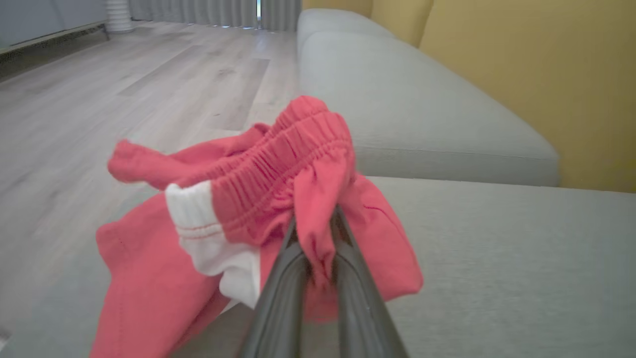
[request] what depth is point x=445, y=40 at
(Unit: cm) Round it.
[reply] about 103 centimeters
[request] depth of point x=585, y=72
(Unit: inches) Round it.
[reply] about 19 inches
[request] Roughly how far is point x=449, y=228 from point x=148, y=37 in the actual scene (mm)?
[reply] about 3032 millimeters
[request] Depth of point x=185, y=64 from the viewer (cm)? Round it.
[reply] about 170 centimeters
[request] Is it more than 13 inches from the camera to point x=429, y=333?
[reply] no
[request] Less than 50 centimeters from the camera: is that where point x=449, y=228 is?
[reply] yes
